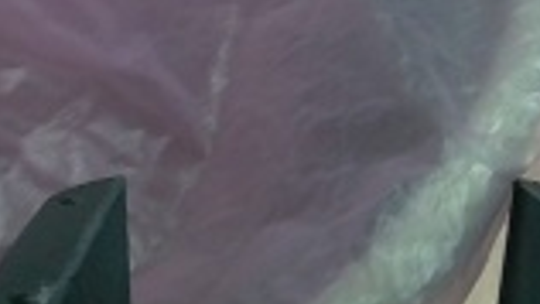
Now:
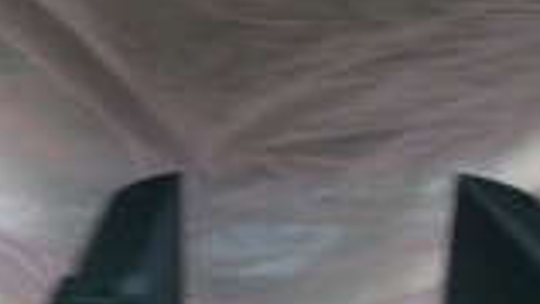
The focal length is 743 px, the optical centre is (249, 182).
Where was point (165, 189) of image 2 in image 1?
on the gripper
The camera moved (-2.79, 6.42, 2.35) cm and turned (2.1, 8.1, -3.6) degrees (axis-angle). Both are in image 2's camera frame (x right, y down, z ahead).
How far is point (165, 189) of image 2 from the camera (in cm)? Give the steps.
Match in image 1: it moves with the camera, so can't triangulate
Depth ≈ 10.7 cm
